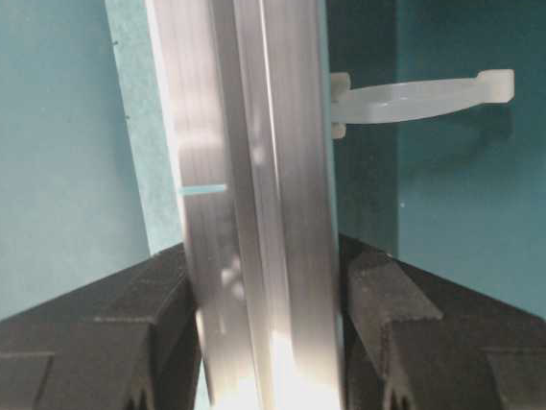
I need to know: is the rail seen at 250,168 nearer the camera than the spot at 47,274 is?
Yes
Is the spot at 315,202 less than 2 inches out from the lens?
No
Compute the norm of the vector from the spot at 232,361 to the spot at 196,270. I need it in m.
0.022 meters
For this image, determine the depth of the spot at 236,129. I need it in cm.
11.6 centimeters
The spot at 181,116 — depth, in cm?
11.5 centimeters
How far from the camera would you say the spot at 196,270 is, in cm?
12.4 centimeters
